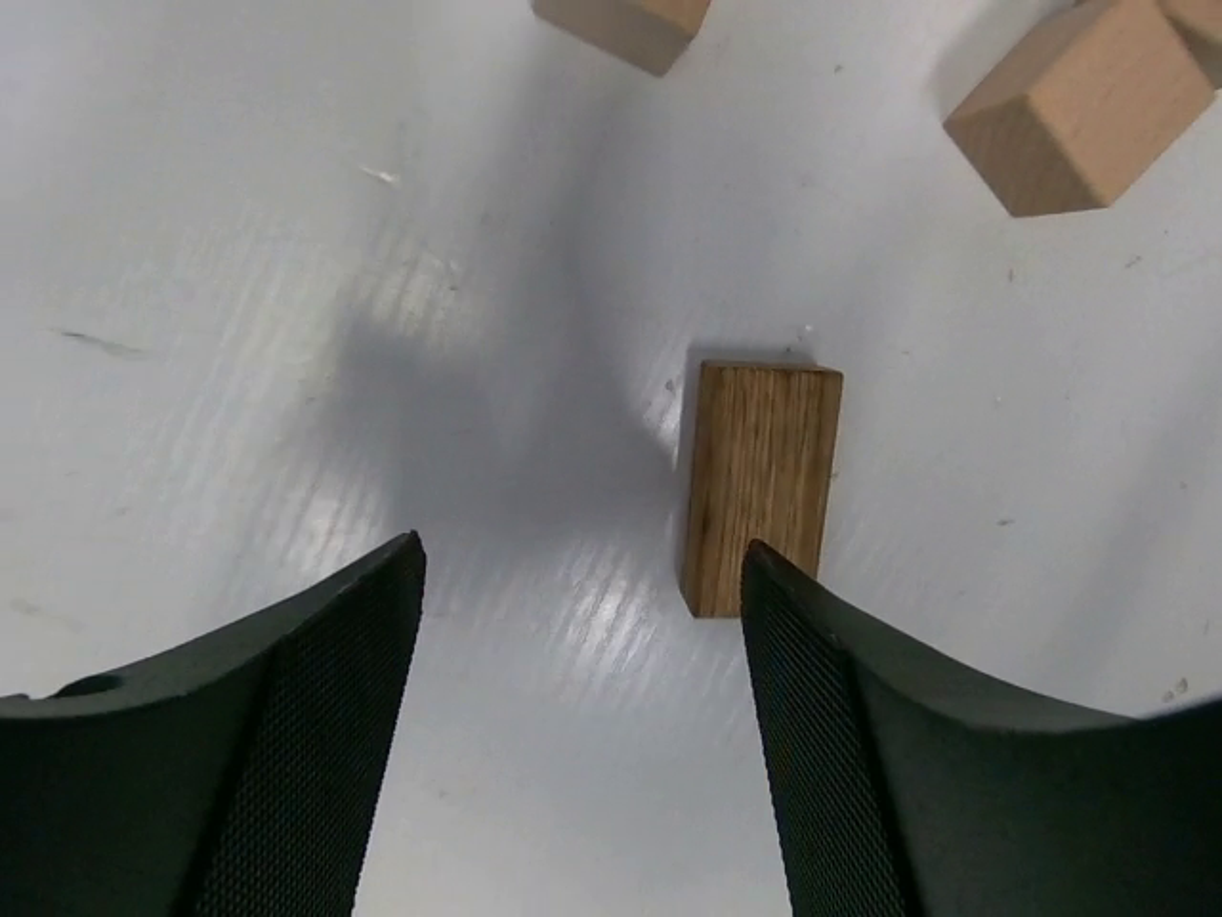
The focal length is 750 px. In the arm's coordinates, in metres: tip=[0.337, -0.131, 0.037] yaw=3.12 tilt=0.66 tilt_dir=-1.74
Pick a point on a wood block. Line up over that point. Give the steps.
Wood block: at (758, 490)
Where the gripper would land: (570, 507)
Gap right in the picture ≈ 0.042 m
Gap up in the picture ≈ 0.006 m
Picture right, in the arm's axes = (cos(yaw), sin(yaw)) = (cos(3.12), sin(3.12)) = (-1.000, 0.022)
Picture up, in the arm's axes = (-sin(yaw), cos(yaw)) = (-0.022, -1.000)
Move = gap right × picture right + gap up × picture up = 0.042 × (-1.000, 0.022) + 0.006 × (-0.022, -1.000) = (-0.042, -0.005) m
Goal = tip + move = (0.337, -0.131) + (-0.042, -0.005) = (0.295, -0.136) m
Distance to move = √((-0.042)² + (-0.005)²) = 0.042 m
Lined up already (within 0.02 m)? 0.042 ≥ 0.02, so no
